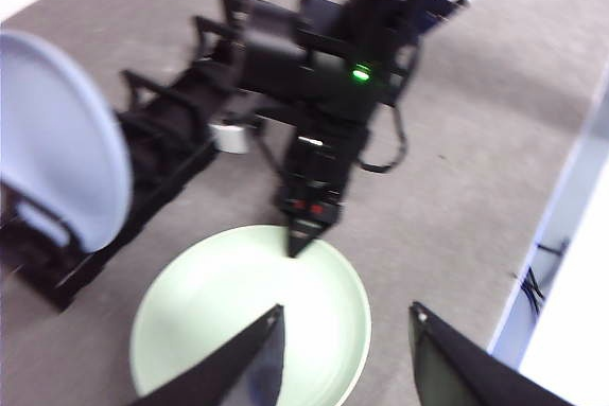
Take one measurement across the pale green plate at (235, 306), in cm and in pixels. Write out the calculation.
True size ≈ 20.5 cm
Edges: (152, 283), (360, 375)
Apparent size = √((360 − 152)² + (375 − 283)²) = 227 px
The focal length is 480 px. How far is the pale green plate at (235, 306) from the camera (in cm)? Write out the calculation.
Depth = focal length × true size ÷ apparent size = 480 × 20.5 ÷ 227 = 43.3 cm
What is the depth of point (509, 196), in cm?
52.1
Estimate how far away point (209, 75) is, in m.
0.60
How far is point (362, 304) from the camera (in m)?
0.43
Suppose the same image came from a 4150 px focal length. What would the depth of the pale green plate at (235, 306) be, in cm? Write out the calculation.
Depth = focal length × true size ÷ apparent size = 4150 × 20.5 ÷ 227 = 374.8 cm
